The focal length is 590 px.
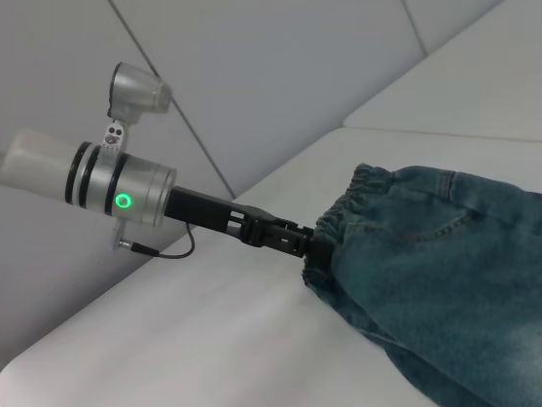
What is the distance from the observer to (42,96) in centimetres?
74.2

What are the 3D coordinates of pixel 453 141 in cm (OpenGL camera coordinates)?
(20.5, 6.9, -66.5)

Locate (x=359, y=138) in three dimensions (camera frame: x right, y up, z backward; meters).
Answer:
(0.124, 0.090, -0.824)

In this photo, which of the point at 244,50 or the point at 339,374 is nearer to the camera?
the point at 339,374

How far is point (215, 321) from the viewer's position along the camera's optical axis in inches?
23.42

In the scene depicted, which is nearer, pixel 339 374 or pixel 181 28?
pixel 339 374

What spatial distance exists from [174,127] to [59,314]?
0.31m

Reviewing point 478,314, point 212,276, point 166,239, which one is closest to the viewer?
point 478,314

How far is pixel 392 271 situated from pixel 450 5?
0.63 m

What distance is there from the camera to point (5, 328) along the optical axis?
806mm

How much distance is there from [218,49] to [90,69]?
0.574 ft

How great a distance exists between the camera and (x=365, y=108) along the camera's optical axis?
92.4 cm

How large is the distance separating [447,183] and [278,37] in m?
0.42

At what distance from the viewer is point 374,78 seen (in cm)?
93.7

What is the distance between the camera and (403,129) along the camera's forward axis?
0.77 metres

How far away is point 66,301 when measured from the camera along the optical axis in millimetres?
830

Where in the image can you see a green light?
[125, 199]

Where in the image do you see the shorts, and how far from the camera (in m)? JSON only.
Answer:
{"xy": [454, 292], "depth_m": 0.435}

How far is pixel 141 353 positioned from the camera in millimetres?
619
